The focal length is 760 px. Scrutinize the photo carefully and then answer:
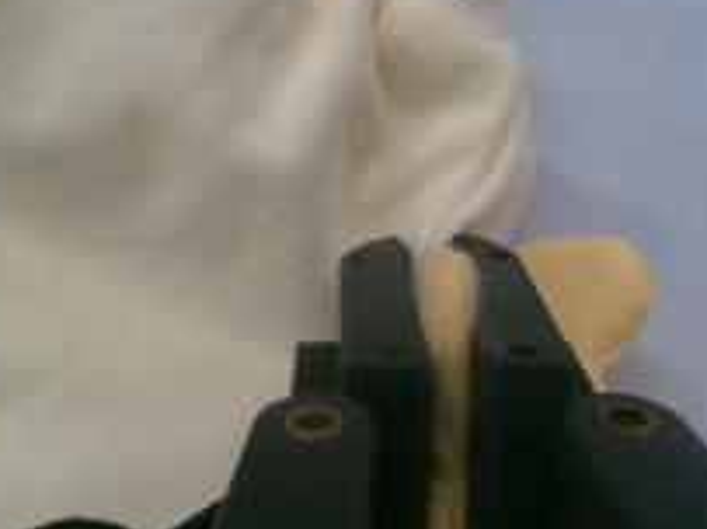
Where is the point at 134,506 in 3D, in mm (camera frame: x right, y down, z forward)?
(-29, 32, 100)

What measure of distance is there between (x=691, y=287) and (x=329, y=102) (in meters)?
0.083

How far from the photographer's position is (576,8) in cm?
18.7

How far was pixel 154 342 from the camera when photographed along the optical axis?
0.109 metres

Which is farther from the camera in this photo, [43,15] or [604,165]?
[604,165]

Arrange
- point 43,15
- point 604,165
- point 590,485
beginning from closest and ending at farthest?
point 590,485 → point 43,15 → point 604,165

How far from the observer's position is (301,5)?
0.332 feet

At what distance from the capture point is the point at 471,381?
8.2cm

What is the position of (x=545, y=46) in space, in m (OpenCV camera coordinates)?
(0.047, -0.053, 0.184)

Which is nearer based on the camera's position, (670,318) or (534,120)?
(670,318)

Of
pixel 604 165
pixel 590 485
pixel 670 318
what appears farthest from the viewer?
pixel 604 165

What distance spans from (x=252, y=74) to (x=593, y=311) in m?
0.058

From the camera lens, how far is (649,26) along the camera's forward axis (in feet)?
0.580

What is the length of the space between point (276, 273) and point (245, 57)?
1.14 inches

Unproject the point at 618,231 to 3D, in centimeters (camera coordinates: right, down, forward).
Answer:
(5.3, -0.7, 15.3)

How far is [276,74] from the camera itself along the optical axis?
101 millimetres

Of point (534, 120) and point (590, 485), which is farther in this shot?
point (534, 120)

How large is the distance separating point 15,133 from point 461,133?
0.200 ft

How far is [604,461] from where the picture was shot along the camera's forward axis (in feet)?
0.204

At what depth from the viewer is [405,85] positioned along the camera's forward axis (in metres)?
0.108

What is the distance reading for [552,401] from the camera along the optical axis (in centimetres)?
7.5

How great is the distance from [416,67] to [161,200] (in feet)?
0.132

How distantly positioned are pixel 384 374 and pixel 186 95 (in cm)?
4.8
